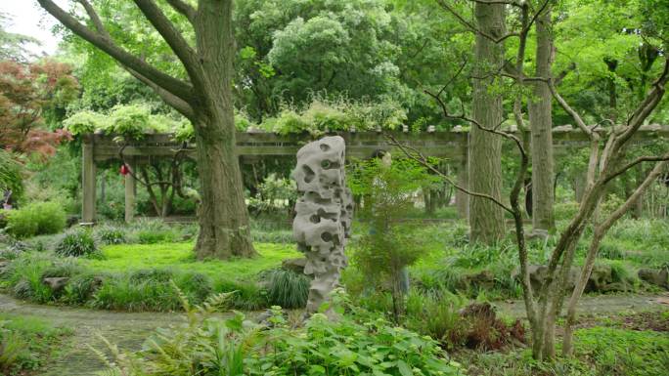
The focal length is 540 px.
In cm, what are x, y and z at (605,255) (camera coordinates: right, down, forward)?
(478, 119, 955)

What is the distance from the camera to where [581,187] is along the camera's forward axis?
78.2 feet

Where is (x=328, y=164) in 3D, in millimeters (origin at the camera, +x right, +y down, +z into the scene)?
(-61, -224, 5168)

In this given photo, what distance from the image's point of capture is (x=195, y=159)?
52.0 ft

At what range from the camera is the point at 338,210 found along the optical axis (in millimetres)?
5195

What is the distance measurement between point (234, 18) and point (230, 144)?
976 centimetres

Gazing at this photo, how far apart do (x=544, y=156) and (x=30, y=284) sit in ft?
29.0

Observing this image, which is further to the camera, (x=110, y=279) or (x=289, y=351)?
(x=110, y=279)

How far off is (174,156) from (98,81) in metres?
3.14

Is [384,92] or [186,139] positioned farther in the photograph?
[384,92]

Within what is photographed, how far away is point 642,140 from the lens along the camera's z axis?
13992mm

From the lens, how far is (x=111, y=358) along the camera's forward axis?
15.8 feet

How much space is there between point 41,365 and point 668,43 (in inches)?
212

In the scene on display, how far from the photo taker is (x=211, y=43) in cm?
955

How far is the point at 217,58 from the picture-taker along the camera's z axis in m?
9.56

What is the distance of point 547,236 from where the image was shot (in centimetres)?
938

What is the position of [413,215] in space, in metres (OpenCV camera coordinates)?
(0.80, 0.28, 5.54)

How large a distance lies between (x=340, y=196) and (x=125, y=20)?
1388 centimetres

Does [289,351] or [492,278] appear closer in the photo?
[289,351]

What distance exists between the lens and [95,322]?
622 centimetres

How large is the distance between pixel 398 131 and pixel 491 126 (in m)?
4.84

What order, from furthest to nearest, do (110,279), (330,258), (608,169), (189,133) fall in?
(189,133)
(110,279)
(330,258)
(608,169)

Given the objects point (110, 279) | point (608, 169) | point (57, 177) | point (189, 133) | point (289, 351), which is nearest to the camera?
point (289, 351)
